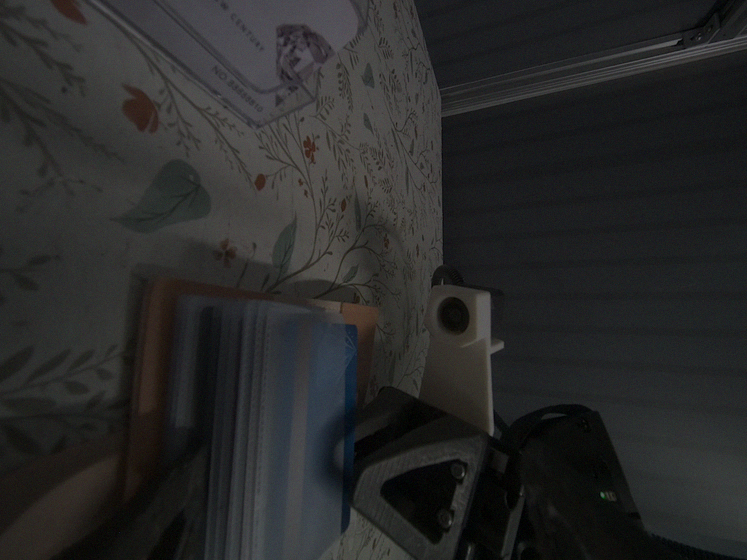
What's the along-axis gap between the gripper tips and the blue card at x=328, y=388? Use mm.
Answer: 35 mm forward.
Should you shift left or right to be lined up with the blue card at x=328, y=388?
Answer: Pretty sure it's left.
